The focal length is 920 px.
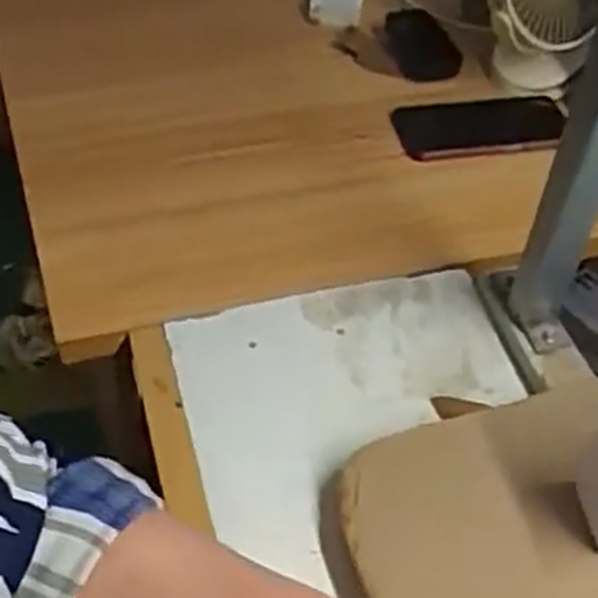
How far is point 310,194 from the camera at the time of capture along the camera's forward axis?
803 mm

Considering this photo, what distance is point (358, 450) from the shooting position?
599 millimetres

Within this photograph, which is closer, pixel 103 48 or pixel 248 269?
pixel 248 269

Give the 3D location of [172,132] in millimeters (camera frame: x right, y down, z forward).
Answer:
(-123, -161, 899)

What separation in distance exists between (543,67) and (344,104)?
0.203 meters

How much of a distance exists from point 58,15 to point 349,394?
632 millimetres

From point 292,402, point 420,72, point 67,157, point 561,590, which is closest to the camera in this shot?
point 561,590

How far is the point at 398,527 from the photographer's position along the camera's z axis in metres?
0.565

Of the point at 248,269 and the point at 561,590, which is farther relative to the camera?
the point at 248,269

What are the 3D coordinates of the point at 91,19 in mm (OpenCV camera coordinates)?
(-234, -314, 1050)

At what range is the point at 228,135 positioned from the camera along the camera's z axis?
88.5 cm

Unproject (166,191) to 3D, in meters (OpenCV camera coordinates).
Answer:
(-0.118, -0.096, 0.828)

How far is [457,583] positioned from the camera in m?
0.549

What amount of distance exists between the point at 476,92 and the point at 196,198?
32.9 centimetres

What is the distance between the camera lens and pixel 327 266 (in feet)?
2.461

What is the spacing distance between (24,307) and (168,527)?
1476 millimetres

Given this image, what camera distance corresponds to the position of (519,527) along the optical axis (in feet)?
1.826

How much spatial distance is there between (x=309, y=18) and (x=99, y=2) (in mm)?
246

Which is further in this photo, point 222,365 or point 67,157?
point 67,157

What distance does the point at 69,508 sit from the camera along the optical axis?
1.208ft

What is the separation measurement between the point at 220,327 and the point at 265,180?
7.06 inches

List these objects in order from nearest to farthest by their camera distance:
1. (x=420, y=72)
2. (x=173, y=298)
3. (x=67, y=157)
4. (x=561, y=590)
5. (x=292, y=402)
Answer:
(x=561, y=590), (x=292, y=402), (x=173, y=298), (x=67, y=157), (x=420, y=72)

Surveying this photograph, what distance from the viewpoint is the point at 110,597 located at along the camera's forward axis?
0.353 metres
